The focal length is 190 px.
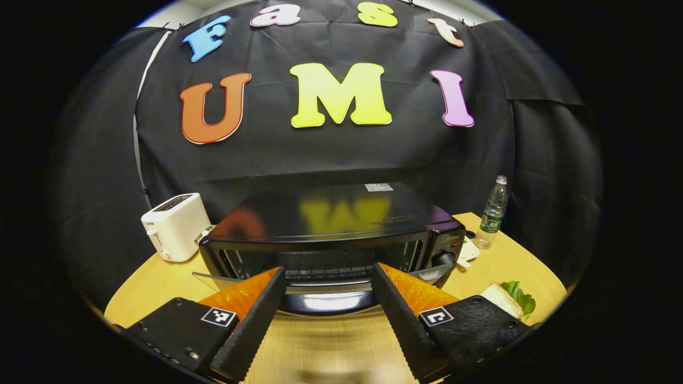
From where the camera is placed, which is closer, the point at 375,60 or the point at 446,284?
the point at 446,284

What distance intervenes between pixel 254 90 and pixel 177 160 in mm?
415

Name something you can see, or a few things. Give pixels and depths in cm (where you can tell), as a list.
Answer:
- water bottle [492, 214]
- black electric oven [334, 223]: 20.8 cm
- white toaster [174, 226]: 30.7 cm
- round wooden table [151, 285]

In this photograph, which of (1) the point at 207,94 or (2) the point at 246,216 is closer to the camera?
(2) the point at 246,216

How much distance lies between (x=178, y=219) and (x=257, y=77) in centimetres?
57.7

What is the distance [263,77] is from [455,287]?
86.6 cm

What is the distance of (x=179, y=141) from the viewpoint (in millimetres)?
479

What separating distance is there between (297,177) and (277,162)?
0.083 meters

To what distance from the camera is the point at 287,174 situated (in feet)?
1.874

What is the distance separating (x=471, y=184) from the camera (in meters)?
0.648

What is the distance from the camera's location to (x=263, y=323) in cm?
7.7

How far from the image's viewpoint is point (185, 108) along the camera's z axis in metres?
0.452

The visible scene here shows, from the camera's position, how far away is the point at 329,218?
0.723 feet

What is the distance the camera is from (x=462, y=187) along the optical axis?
2.132ft

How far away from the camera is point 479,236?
0.375 meters

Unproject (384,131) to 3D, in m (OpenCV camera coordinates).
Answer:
(0.141, -0.226, 0.576)

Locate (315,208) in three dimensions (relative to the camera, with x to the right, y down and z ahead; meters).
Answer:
(-0.035, 0.026, 0.252)
